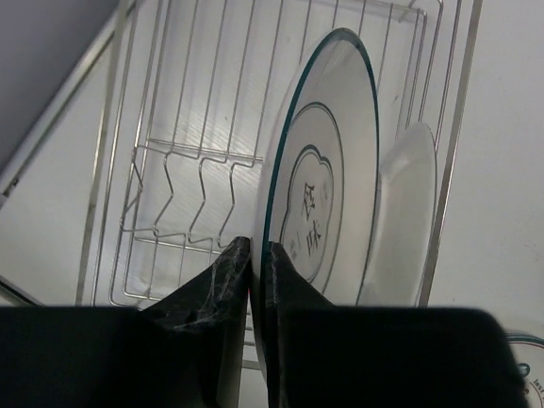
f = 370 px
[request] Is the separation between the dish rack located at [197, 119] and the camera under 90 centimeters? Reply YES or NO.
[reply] YES
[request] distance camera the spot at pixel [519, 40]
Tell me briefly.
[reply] About 43.3 centimeters from the camera.
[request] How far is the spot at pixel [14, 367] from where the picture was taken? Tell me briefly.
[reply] Maybe 3.1 centimeters.
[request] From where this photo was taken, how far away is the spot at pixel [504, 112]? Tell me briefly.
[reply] Depth: 43.4 centimeters.
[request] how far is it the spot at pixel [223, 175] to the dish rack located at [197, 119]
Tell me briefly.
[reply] Just about 7.1 centimeters.
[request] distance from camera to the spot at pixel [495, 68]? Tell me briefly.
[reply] 43.2 centimeters from the camera.
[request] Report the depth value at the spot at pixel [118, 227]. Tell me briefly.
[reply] Looks like 42.4 centimeters.
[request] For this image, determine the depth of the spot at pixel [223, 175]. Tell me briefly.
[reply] 42.5 centimeters or so.
